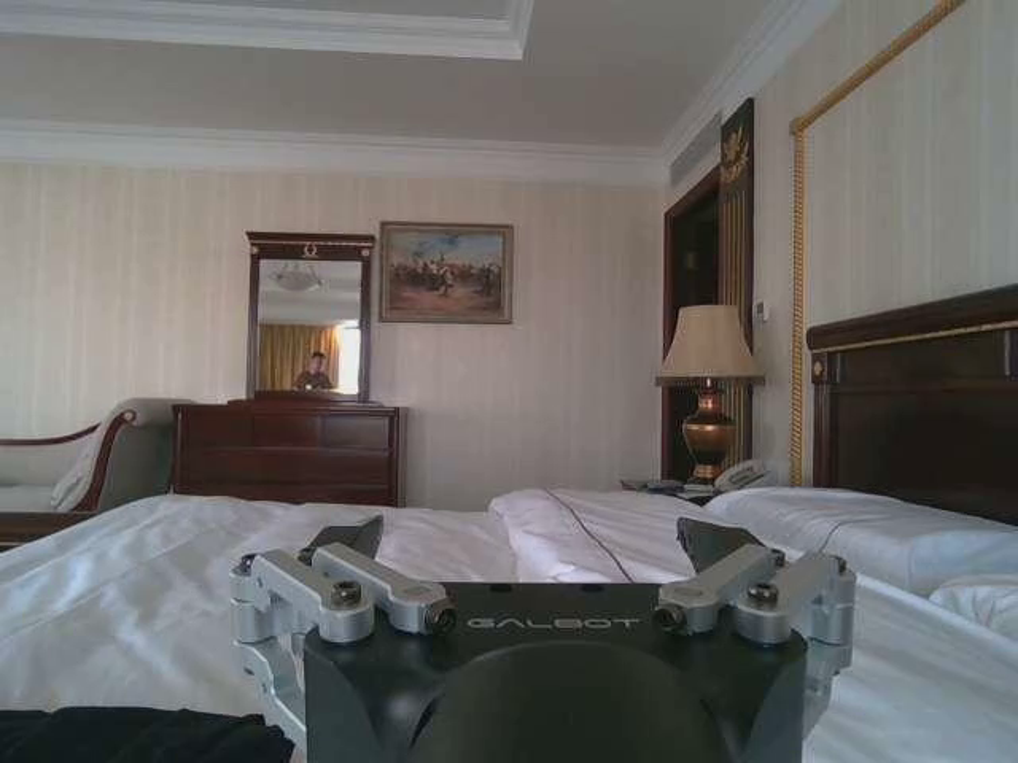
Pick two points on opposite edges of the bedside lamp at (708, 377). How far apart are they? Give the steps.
Actual size: about 57.4 cm
Edges: (685, 307), (730, 443)
Apparent size = sqrt((730 - 685)^2 + (443 - 307)^2) = 143 px
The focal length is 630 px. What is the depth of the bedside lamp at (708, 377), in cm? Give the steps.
Distance from the camera = focal length * actual size / apparent size = 630 * 57.4 / 143 = 252.9 cm
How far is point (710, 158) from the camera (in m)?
3.161
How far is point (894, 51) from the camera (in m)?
1.784
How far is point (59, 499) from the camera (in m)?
2.945
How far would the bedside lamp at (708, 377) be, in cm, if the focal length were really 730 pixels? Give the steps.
Distance from the camera = focal length * actual size / apparent size = 730 * 57.4 / 143 = 293.0 cm
